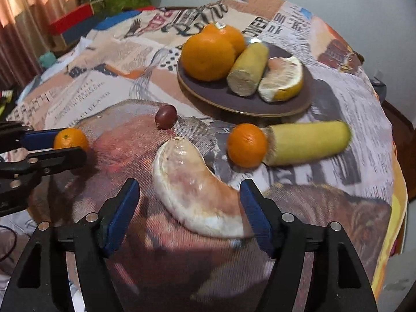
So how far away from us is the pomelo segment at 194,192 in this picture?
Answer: Maybe 11.7 centimetres.
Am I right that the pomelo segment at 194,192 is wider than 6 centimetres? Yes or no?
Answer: No.
